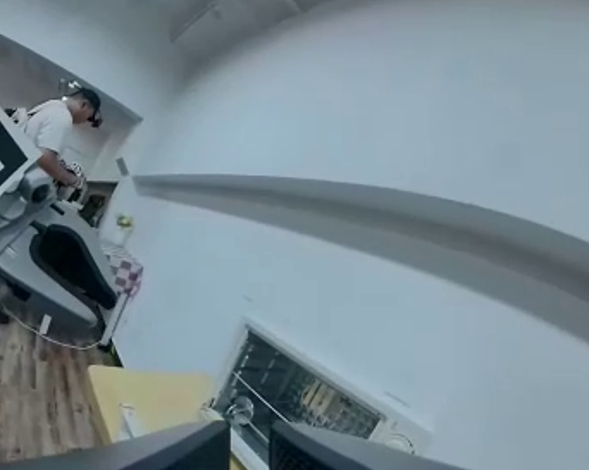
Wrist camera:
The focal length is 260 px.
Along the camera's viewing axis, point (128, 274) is 68 in out.
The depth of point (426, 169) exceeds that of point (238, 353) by 8 in.
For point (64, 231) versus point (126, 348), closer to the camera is point (64, 231).
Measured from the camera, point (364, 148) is 35 in away.
